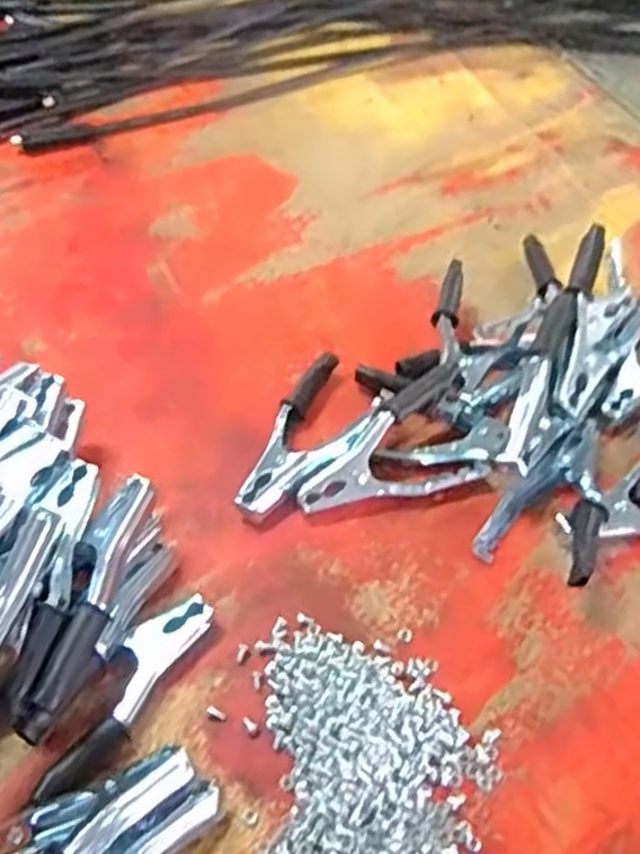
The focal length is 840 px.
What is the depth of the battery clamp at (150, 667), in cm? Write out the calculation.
Edges: (197, 593), (42, 803)
Physical span ~ 15.8 cm
Span in the image = sqrt((197 - 42)**2 + (803 - 593)**2) = 261 px
Depth = focal length * physical span / span in the image = 840 * 15.8 / 261 = 50.9 cm
